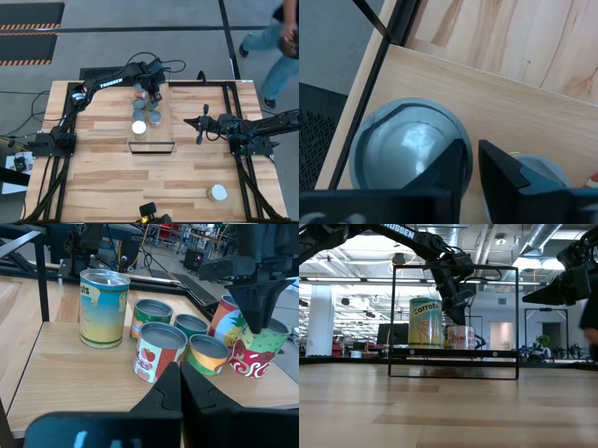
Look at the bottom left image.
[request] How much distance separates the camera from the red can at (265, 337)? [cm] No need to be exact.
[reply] 28 cm
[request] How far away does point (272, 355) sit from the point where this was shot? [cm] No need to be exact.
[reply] 29 cm
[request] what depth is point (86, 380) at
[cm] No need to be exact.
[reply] 25 cm
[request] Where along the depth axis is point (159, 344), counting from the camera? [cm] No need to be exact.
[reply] 24 cm
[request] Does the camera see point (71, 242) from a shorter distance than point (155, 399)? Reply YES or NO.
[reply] NO
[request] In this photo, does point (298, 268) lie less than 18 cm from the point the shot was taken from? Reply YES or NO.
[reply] NO
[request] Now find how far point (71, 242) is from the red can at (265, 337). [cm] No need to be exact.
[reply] 54 cm
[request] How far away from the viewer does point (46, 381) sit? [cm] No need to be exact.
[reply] 24 cm
